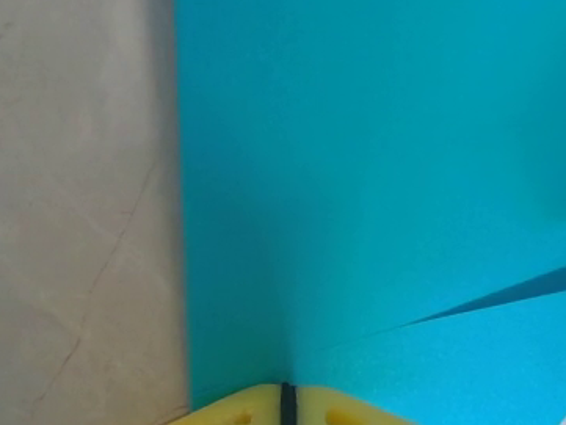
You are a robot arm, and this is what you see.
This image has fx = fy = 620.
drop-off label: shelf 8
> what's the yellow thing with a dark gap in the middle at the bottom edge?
the gripper's fingers
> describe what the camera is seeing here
A close view of a smooth blue sheet-like material with a slit on its right side, next to a beige veined surface, with yellow gripper tips at the bottom.
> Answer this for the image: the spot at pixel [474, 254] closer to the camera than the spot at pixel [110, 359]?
no
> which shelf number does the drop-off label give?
The label says shelf 8.
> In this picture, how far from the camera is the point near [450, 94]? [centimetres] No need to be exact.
9 cm
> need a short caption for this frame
A bright blue sheet-like surface beside a beige marbled surface, seen from above a yellow gripper.
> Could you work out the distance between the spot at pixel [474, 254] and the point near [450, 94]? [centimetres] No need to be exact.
3 cm
